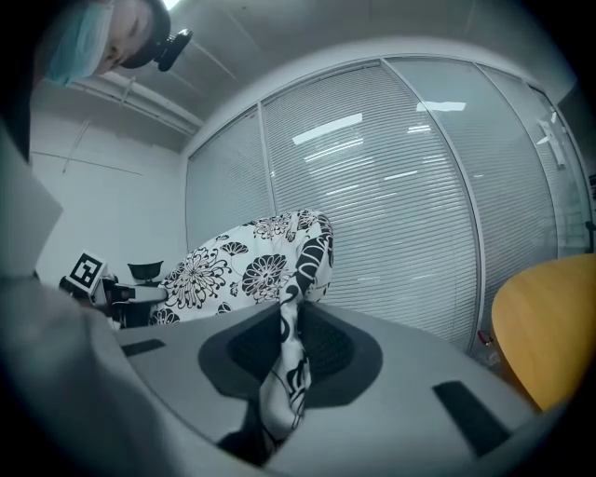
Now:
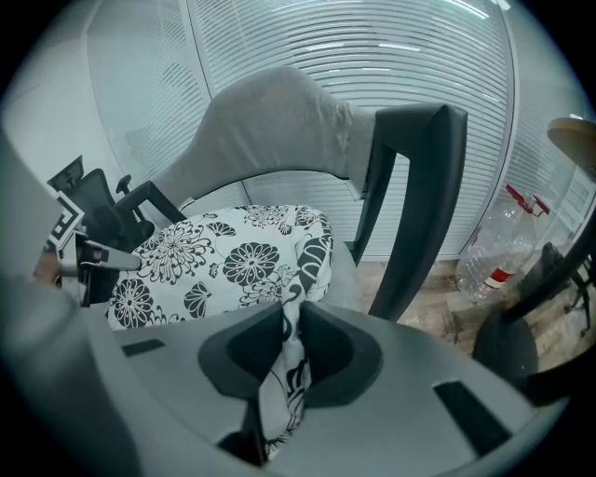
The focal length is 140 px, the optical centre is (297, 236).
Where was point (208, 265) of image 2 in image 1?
[228, 285]
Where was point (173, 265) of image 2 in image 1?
[197, 290]
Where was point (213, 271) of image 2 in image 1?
[234, 290]
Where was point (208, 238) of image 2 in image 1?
[224, 260]
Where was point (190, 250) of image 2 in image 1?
[209, 273]
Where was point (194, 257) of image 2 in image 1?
[214, 280]
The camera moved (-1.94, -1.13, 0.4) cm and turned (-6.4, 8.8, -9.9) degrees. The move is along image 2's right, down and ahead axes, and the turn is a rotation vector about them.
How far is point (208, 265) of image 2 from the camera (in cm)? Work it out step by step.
Match in image 1: (228, 285)
Lens distortion: too large to triangulate
Depth by eye ≈ 19.5 cm
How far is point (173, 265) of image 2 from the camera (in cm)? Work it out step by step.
Match in image 1: (197, 290)
Lens distortion: too large to triangulate
Depth by eye ≈ 18.7 cm
